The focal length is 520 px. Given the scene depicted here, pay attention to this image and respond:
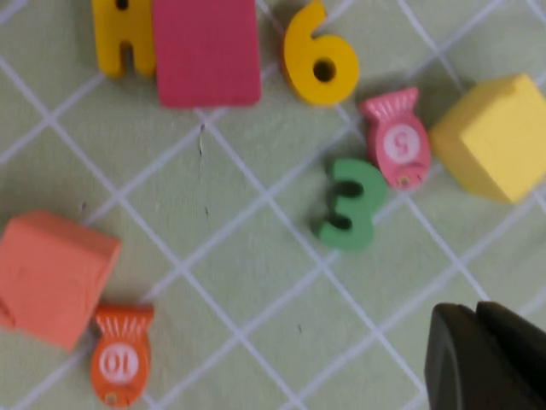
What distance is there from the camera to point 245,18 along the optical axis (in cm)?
17.9

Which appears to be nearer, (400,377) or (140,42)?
(140,42)

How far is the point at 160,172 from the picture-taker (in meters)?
0.211

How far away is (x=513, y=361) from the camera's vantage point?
0.089 m

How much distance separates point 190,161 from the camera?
0.696 feet

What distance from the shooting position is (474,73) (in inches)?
8.84

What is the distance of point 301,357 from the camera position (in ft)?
0.743

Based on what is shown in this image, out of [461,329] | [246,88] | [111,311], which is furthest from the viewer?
[111,311]

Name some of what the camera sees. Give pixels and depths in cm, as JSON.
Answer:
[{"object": "orange block", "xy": [51, 277], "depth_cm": 17.6}, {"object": "red block", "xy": [206, 51], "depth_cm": 17.9}, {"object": "yellow block", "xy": [499, 137], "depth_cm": 19.7}]

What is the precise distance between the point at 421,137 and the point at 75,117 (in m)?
0.138

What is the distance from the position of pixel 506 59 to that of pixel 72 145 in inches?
7.28

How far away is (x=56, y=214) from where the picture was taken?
20.7 cm

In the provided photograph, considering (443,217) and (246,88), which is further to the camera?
(443,217)

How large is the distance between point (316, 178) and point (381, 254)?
0.044 metres

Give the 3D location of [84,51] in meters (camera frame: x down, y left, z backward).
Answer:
(-0.062, 0.074, -0.203)

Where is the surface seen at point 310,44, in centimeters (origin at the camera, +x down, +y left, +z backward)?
(-6.4, -1.4, -20.2)

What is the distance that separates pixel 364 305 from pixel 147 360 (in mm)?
94

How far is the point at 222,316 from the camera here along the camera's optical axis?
0.721 ft
